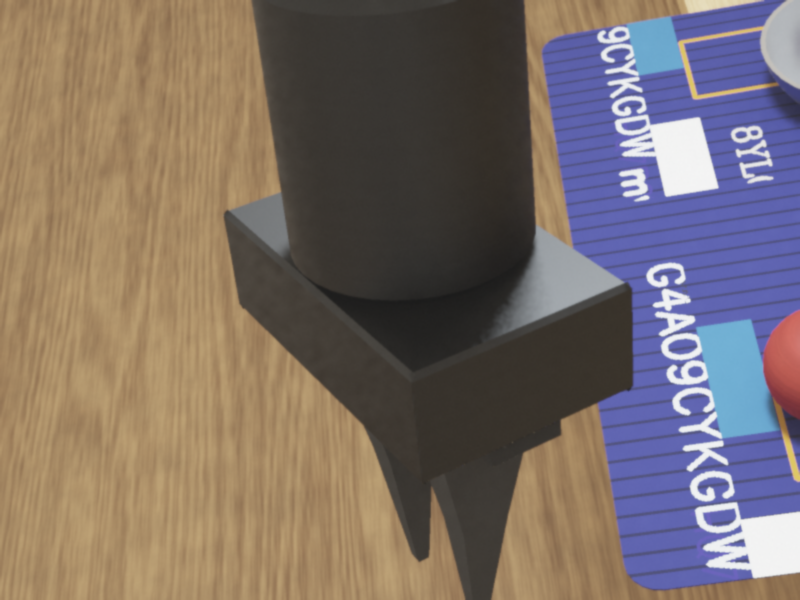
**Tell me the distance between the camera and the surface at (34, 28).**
I'd say 255 cm.

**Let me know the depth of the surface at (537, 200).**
About 203 cm from the camera.

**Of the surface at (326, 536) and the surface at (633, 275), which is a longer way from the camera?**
The surface at (326, 536) is more distant.

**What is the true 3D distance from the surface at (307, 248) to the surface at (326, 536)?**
Roughly 141 cm in a straight line.

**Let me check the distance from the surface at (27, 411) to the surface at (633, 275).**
Approximately 125 cm.

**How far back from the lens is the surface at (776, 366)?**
Estimated at 76 cm.

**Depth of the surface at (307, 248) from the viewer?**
Approximately 34 cm.

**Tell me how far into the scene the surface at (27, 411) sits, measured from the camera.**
Looks like 195 cm.

